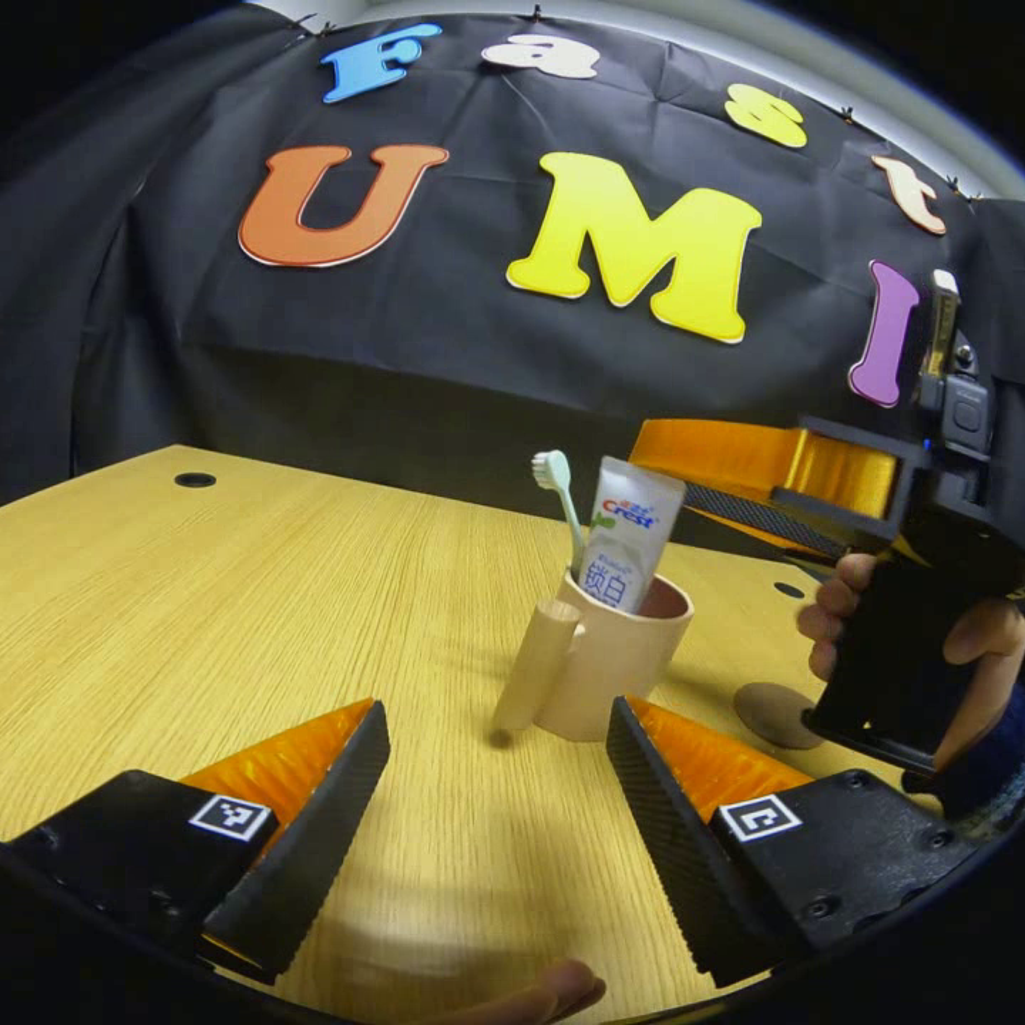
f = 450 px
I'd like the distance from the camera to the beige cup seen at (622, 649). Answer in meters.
roughly 0.195 meters
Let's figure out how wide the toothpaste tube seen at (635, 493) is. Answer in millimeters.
roughly 32 millimeters
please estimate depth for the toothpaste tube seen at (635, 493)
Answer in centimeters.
roughly 17.9 centimeters
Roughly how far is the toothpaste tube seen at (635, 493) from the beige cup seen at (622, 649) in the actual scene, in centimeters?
roughly 8.1 centimeters
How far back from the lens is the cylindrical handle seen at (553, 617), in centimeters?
roughly 17.9 centimeters
